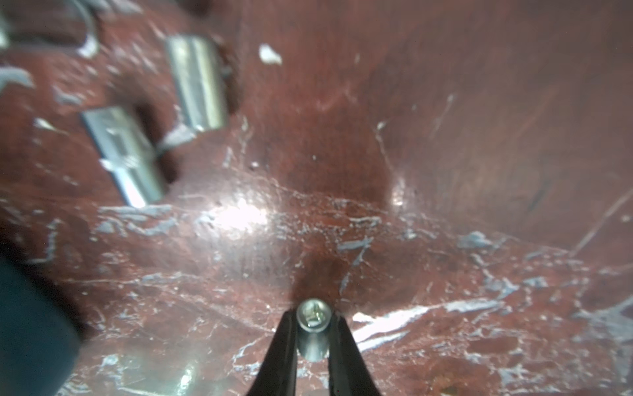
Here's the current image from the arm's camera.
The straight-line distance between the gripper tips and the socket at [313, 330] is 0.006 metres.
